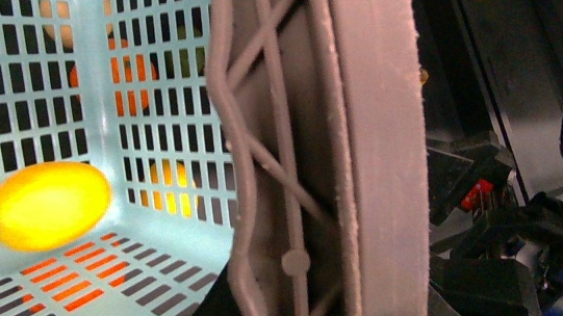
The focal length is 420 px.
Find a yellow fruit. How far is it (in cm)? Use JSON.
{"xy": [49, 203], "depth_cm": 28.0}
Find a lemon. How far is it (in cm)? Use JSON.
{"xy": [185, 207], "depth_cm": 31.9}
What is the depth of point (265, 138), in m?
0.074
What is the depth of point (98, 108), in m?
0.337
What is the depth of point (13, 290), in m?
0.267
